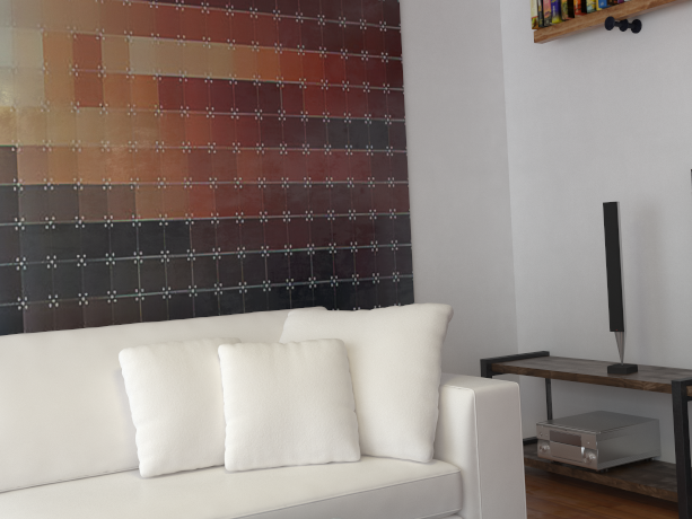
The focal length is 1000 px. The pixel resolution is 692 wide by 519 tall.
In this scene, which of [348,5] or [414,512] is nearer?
[414,512]

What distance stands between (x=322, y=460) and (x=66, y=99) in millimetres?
1773

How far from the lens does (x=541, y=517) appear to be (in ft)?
12.3

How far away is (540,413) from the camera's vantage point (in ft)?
15.7

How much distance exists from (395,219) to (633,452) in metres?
1.45

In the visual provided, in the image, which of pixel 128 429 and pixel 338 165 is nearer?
pixel 128 429

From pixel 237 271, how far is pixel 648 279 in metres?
1.71

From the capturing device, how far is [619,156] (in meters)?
4.23

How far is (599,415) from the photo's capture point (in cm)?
428

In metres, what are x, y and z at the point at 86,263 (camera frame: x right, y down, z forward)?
(-0.97, 0.01, 3.86)

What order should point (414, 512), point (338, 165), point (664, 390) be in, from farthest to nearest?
point (338, 165) > point (664, 390) > point (414, 512)

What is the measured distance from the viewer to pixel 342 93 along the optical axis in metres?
4.42

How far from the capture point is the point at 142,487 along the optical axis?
9.21 feet

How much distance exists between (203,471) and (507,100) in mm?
2636

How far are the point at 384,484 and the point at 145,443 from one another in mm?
694

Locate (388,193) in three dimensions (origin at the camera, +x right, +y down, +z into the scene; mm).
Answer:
(195, -299, 4525)

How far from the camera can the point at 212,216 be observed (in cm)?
411

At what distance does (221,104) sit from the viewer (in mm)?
4135

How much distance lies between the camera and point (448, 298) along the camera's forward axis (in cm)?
469

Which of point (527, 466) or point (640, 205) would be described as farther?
point (527, 466)

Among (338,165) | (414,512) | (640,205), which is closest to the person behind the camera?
(414,512)

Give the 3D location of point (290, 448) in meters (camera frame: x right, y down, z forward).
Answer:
(-0.16, 0.55, 2.94)

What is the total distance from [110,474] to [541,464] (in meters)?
1.98
